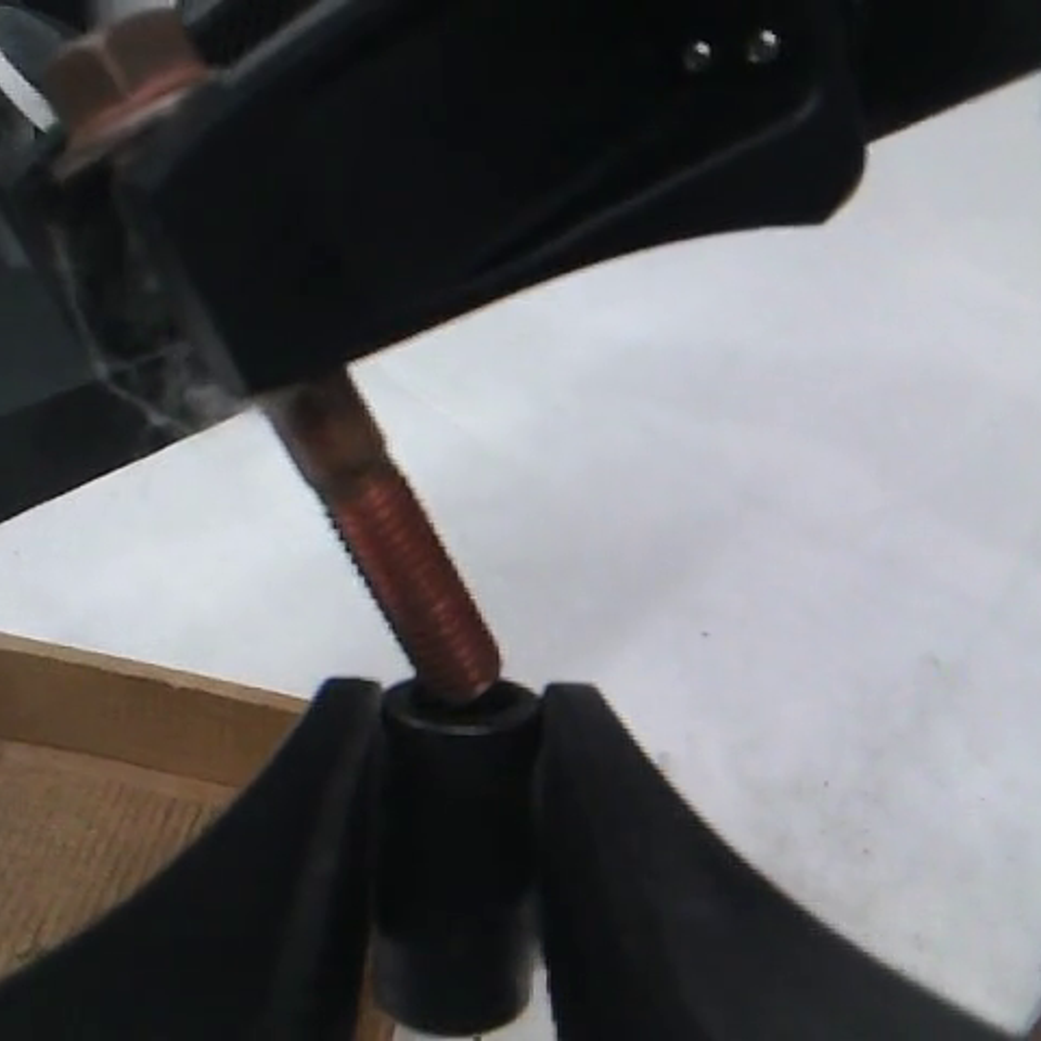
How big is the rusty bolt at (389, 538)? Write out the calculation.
True size ≈ 3.5 cm
Opposite edges: (302, 387), (478, 691)
Apparent size = sqrt((478 - 302)^2 + (691 - 387)^2) = 351 px
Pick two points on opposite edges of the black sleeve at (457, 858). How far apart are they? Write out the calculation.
True size ≈ 1.5 cm
Opposite edges: (379, 856), (532, 861)
Apparent size = sqrt((532 - 379)^2 + (861 - 856)^2) = 153 px
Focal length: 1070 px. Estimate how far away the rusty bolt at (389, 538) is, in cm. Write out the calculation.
Distance = focal length * true size / apparent size = 1070 * 3.5 / 351 = 10.7 cm
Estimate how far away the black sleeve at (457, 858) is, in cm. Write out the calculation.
Distance = focal length * true size / apparent size = 1070 * 1.5 / 153 = 10.5 cm
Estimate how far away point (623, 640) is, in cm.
40.0
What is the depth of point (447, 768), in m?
0.103
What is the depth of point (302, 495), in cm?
43.7
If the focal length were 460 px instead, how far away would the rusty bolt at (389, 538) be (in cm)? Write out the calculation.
Distance = focal length * true size / apparent size = 460 * 3.5 / 351 = 4.6 cm
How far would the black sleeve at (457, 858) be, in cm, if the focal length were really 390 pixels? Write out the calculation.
Distance = focal length * true size / apparent size = 390 * 1.5 / 153 = 3.8 cm
